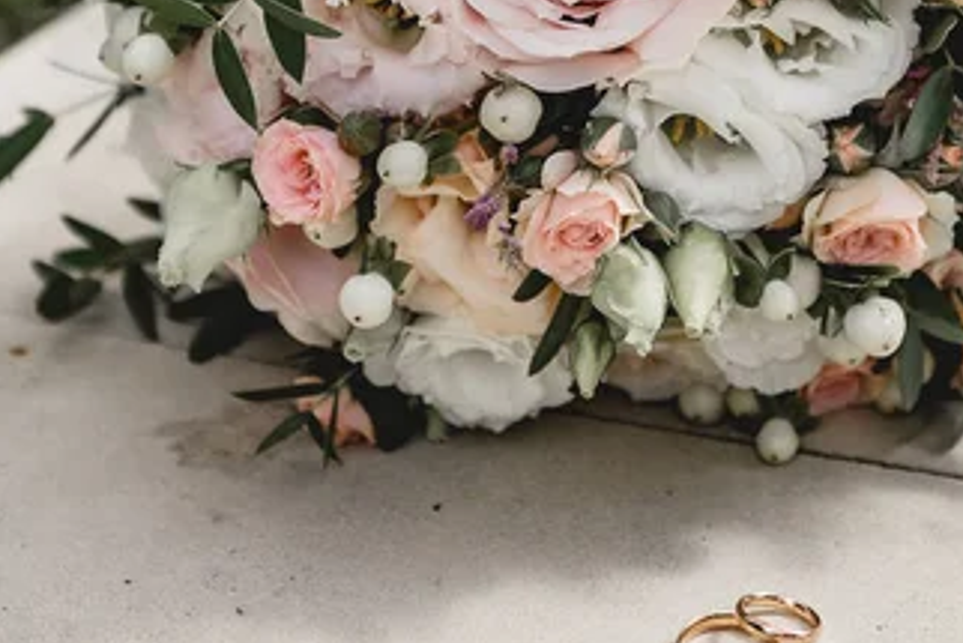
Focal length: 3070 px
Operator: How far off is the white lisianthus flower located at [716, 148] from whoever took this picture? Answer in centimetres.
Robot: 71.5
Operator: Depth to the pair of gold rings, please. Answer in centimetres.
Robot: 70.7
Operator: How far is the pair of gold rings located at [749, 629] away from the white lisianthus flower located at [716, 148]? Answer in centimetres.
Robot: 11.1
